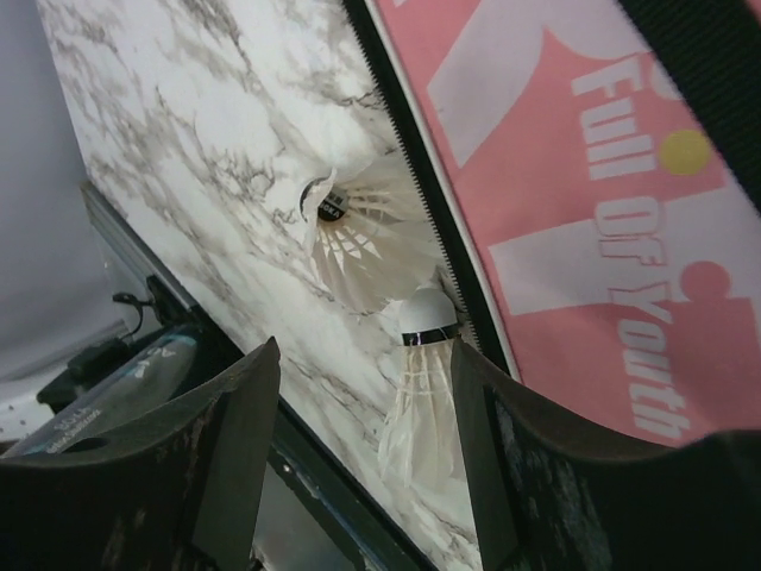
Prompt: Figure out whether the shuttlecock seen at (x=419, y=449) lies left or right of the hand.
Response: right

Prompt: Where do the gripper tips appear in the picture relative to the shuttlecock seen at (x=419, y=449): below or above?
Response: above

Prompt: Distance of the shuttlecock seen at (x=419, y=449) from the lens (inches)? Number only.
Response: 7.8

